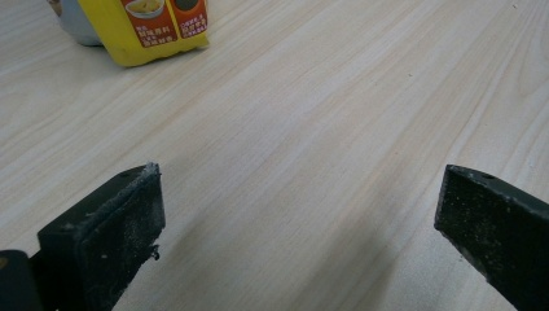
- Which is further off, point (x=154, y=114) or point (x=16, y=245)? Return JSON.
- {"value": "point (x=154, y=114)"}
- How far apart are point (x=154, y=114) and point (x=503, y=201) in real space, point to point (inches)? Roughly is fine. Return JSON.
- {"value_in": 5}
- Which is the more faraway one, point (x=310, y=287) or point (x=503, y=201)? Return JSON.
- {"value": "point (x=310, y=287)"}
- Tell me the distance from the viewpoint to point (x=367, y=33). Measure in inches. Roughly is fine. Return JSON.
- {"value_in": 7}
